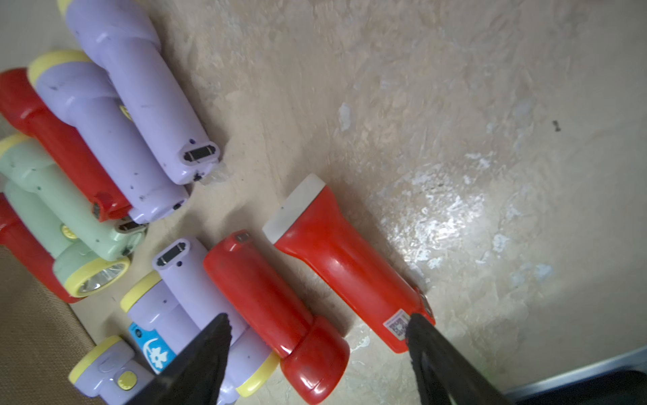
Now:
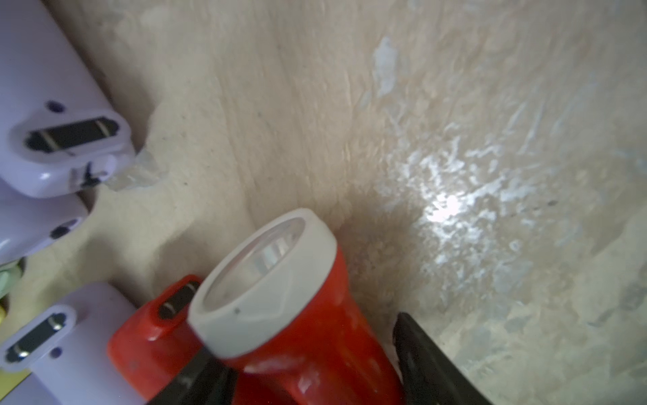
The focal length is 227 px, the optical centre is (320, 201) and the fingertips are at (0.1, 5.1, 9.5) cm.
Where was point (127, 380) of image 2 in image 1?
[213, 280]
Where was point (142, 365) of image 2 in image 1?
[223, 268]
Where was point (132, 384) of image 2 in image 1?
[215, 282]
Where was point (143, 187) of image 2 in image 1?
[219, 182]
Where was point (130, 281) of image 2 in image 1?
[207, 239]
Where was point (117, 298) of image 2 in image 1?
[202, 245]
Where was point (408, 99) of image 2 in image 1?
[357, 131]
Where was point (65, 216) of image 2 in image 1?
[181, 197]
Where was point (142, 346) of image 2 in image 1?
[225, 255]
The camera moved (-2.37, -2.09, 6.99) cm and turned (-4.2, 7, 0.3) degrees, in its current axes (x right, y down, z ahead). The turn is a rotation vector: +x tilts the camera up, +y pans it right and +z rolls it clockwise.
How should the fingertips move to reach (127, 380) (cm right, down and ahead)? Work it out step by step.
Match in image 1: (213, 280)
Lens distortion: small
Without the rotation = (213, 280) rotated by (4.2, -7, -0.3) degrees = (180, 267)
Shift in y = 267 − 380 = -113 px
Pixels from centre = 267 − 201 = 66 px
Depth = (focal length × move down − pixels from centre × move ahead) ÷ shift = (227 × (-2.09) − 66 × 6.99) ÷ (-113) = (-474.43 − 461.34) ÷ (-113) = -935.77 ÷ (-113) = 8.3 cm
Right of the camera ≈ -7.0 cm
Down from the camera ≈ 6.1 cm
From the fingertips = (right, down, depth) − fingertips = (-7.0, 6.1, 8.3) − (0.1, 5.1, 9.5) = (-7.1, 1.0, -1.2) cm
Would closing now pinch that exact spot? no
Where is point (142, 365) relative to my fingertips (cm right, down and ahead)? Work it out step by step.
Match in image 1: (223, 268)
Lens distortion: small
Without the rotation = (223, 268) rotated by (4.2, -7, -0.3) degrees = (191, 254)
Shift in y = 254 − 365 = -111 px
Pixels from centre = 254 − 201 = 53 px
Depth = (focal length × move down − pixels from centre × move ahead) ÷ shift = (227 × (-2.09) − 53 × 6.99) ÷ (-111) = (-474.43 − 370.47) ÷ (-111) = -844.9 ÷ (-111) = 7.6 cm
Right of the camera ≈ -6.0 cm
Down from the camera ≈ 5.1 cm
From the fingertips = (right, down, depth) − fingertips = (-6.0, 5.1, 7.6) − (0.1, 5.1, 9.5) = (-6.1, 0.0, -1.9) cm
Would closing now pinch that exact spot? no
